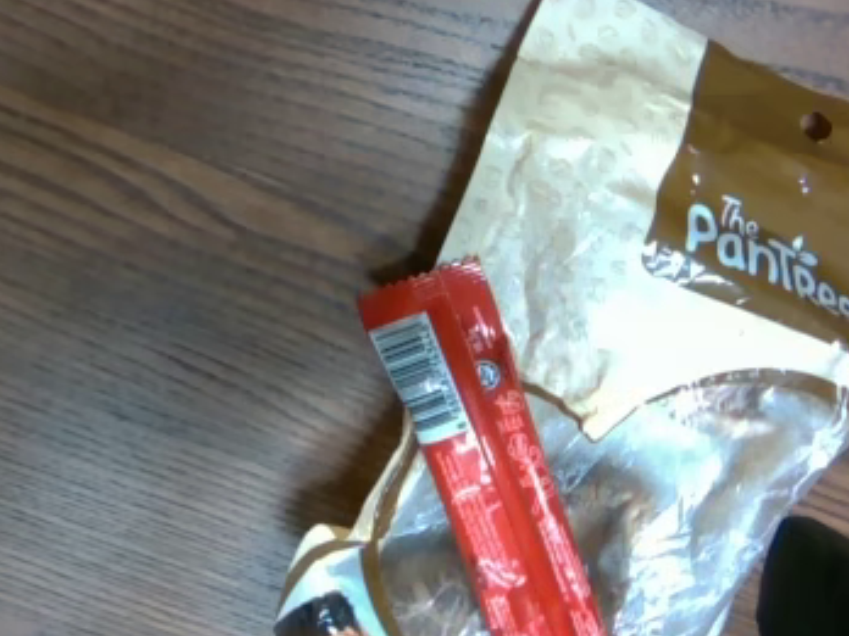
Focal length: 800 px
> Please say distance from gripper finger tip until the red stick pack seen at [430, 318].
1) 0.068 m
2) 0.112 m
2
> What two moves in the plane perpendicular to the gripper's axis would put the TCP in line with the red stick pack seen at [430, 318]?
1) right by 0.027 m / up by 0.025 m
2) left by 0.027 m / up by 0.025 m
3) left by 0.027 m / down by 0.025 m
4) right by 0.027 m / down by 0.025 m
4
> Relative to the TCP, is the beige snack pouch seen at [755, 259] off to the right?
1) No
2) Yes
2
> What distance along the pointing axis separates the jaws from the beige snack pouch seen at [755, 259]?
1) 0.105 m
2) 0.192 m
1
